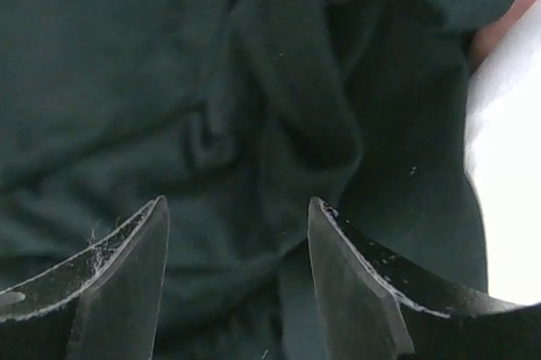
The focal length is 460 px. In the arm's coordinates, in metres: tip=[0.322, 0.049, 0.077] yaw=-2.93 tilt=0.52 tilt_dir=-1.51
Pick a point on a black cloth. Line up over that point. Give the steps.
Black cloth: pixel (68, 73)
Going straight down, the gripper lands at: (228, 153)
Error right in the picture ≈ -0.066 m
Error up in the picture ≈ 0.037 m
Picture right, in the arm's axes = (cos(yaw), sin(yaw)) = (cos(-2.93), sin(-2.93)) = (-0.978, -0.210)
Picture up, in the arm's axes = (-sin(yaw), cos(yaw)) = (0.210, -0.978)
Move = error right × picture right + error up × picture up = -0.066 × (-0.978, -0.210) + 0.037 × (0.210, -0.978) = (0.072, -0.022) m
Goal = tip + move = (0.322, 0.049) + (0.072, -0.022) = (0.394, 0.027) m
Length of the move = √(0.072² + (-0.022)²) = 0.075 m
Already lined up (within 0.02 m)? 0.075 ≥ 0.02, so no
